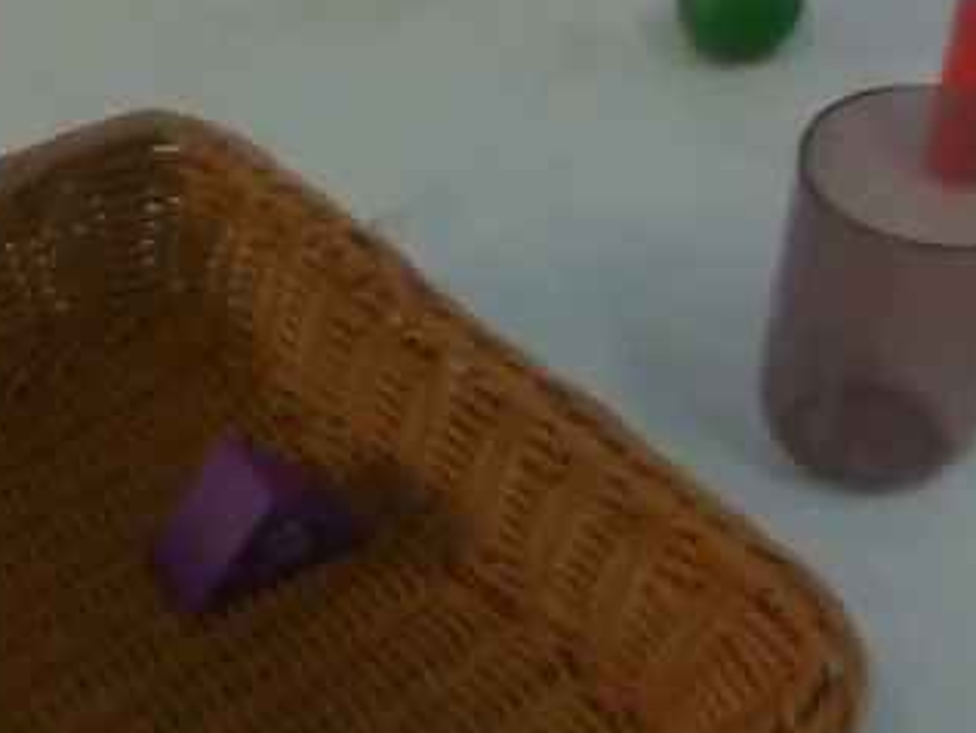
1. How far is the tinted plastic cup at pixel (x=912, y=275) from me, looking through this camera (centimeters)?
Approx. 49.6 cm
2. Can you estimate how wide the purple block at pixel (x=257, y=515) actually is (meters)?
Approx. 0.039 m
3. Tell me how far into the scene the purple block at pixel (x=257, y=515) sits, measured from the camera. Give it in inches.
Approx. 20.3 in
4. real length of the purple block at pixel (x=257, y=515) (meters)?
Approx. 0.055 m
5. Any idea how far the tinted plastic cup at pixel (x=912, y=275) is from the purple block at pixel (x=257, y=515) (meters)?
Approx. 0.183 m
